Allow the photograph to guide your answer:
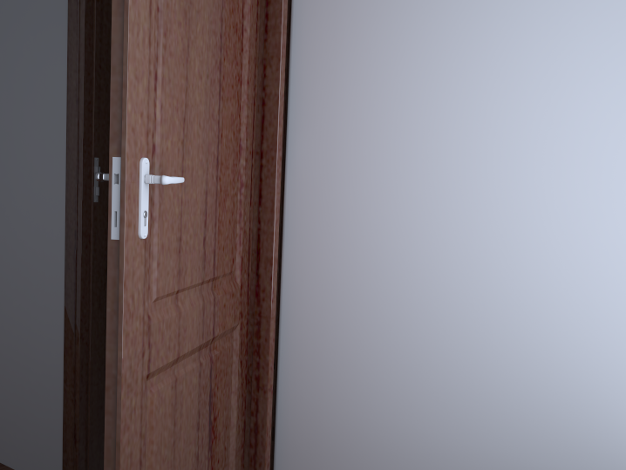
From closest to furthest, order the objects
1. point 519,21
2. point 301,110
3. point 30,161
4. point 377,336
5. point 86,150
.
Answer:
point 519,21, point 377,336, point 301,110, point 86,150, point 30,161

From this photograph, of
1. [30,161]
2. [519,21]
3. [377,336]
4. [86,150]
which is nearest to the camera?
[519,21]

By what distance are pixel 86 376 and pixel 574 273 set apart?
62.9 inches

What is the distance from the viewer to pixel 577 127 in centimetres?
146

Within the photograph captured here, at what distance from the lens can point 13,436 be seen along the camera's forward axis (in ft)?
9.09

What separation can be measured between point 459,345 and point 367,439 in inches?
13.6

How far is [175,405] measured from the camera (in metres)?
1.54

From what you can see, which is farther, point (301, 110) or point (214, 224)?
point (301, 110)

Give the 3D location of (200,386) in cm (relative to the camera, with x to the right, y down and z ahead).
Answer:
(-24, 33, 166)

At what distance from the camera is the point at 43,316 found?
2.62 metres

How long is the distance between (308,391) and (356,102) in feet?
2.34

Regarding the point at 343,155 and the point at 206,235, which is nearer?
the point at 206,235

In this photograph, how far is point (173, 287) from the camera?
149cm

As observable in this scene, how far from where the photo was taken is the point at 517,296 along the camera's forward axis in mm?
1553

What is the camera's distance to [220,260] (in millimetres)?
1738

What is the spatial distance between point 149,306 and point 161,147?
0.29m

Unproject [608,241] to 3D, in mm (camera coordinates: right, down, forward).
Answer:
(553, 11, 1436)

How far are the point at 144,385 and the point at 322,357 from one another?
59cm

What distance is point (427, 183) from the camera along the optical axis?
5.49ft

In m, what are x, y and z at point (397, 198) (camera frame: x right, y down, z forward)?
(0.19, -0.08, 1.72)

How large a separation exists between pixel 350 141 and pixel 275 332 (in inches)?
21.4

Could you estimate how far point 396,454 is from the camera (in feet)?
5.75

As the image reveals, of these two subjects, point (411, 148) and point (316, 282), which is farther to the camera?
point (316, 282)
